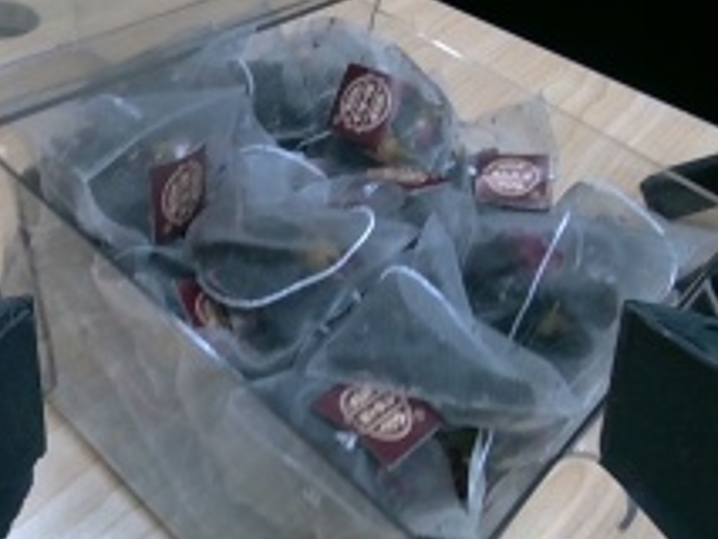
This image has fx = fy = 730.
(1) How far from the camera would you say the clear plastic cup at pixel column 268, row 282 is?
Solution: I can't find the clear plastic cup in this picture.
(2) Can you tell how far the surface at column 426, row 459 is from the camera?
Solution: Approx. 14.7 centimeters.
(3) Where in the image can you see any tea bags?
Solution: column 332, row 261
